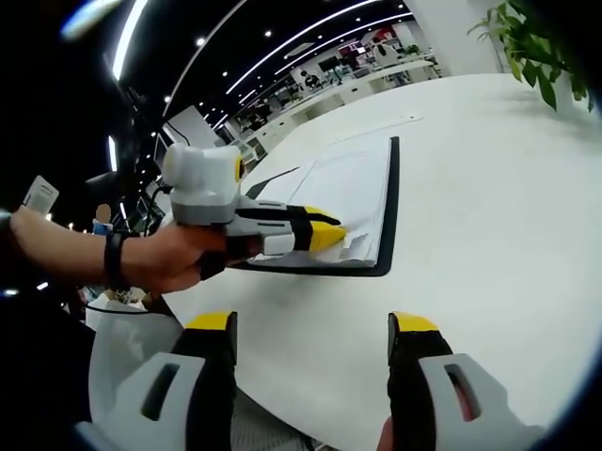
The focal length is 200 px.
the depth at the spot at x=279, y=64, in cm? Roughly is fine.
427
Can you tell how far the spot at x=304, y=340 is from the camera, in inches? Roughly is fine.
7
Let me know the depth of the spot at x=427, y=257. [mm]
162
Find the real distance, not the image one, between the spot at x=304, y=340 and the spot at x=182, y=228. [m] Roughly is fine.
0.16
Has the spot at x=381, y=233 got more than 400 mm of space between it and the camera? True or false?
False.
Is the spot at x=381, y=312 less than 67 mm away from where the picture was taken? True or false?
False.
